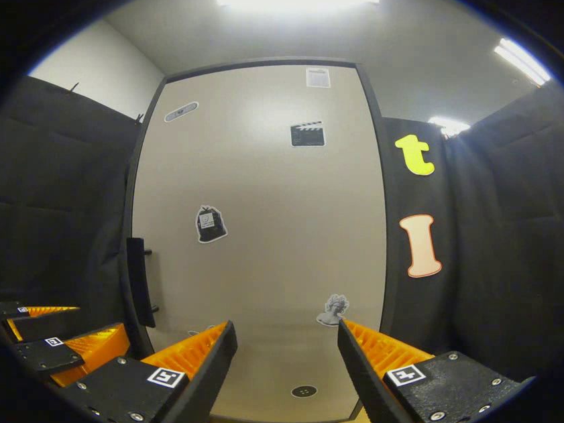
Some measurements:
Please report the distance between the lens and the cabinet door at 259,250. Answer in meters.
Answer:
0.237
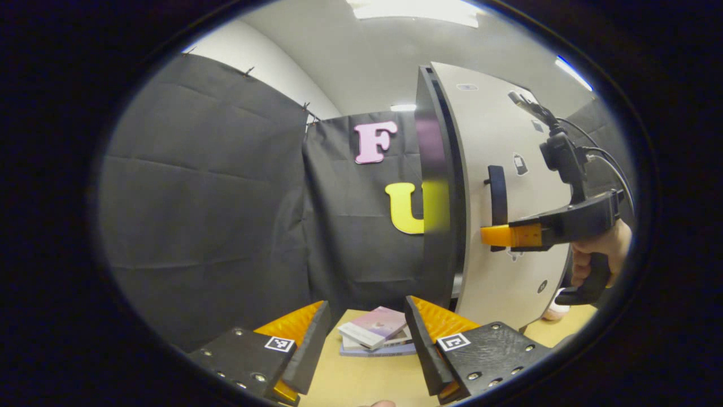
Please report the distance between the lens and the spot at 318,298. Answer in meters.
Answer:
0.582
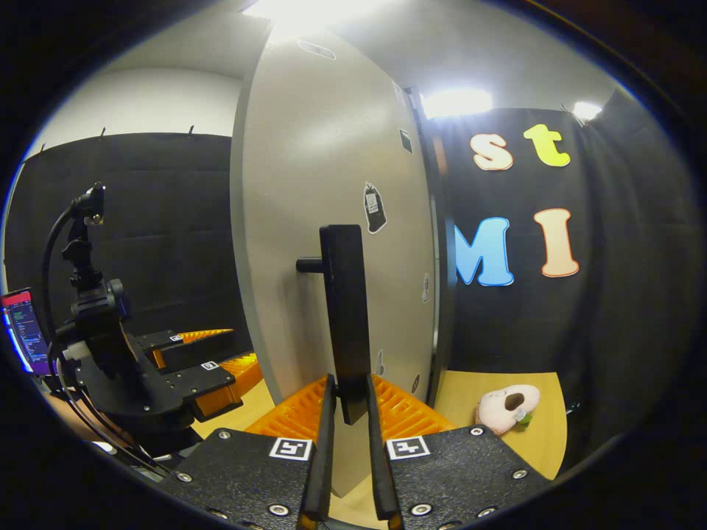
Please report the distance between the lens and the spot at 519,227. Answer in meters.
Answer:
0.668
